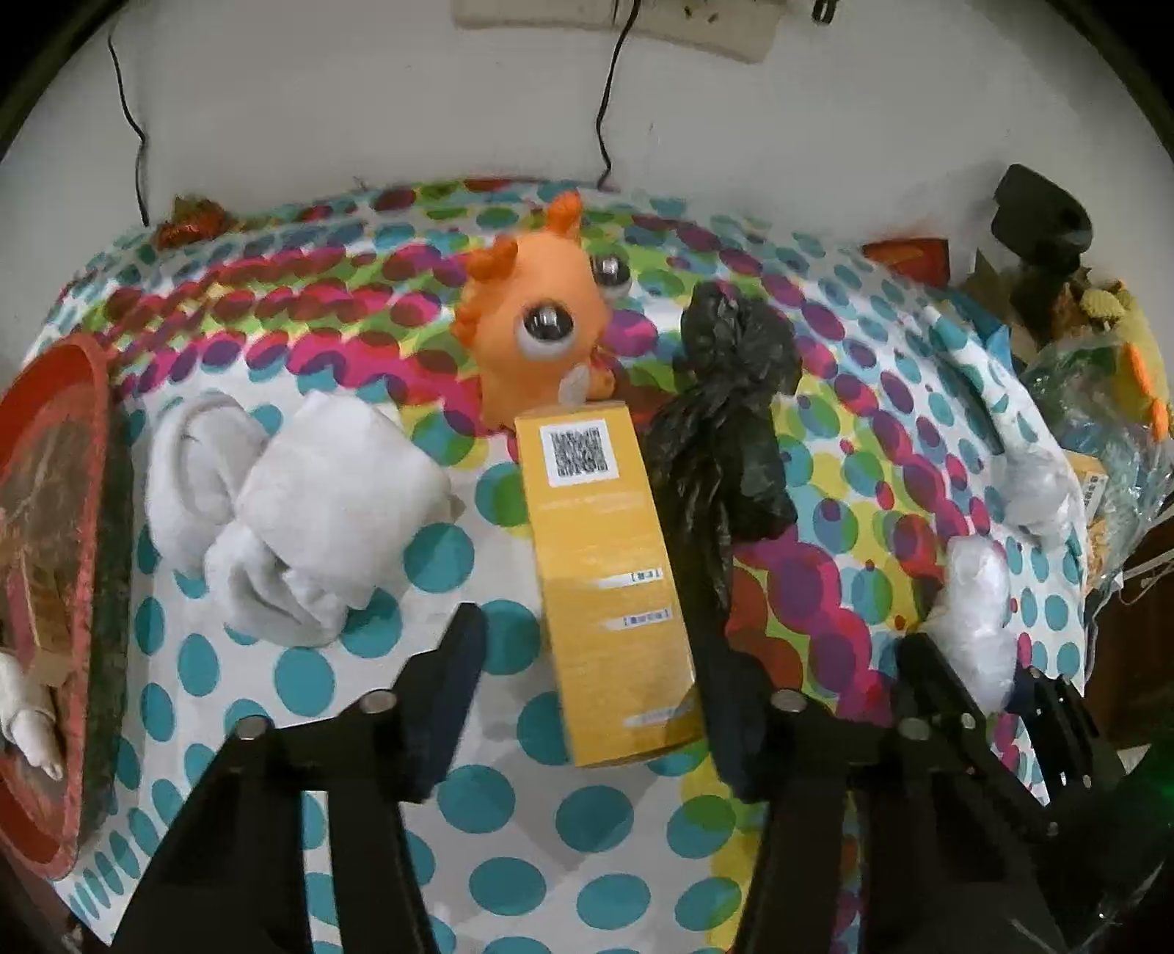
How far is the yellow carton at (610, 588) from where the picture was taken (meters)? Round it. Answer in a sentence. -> The camera is separated from the yellow carton at (610, 588) by 0.10 meters.
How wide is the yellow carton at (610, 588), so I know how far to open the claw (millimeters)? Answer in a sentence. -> In reality, the yellow carton at (610, 588) is 30 millimeters wide.
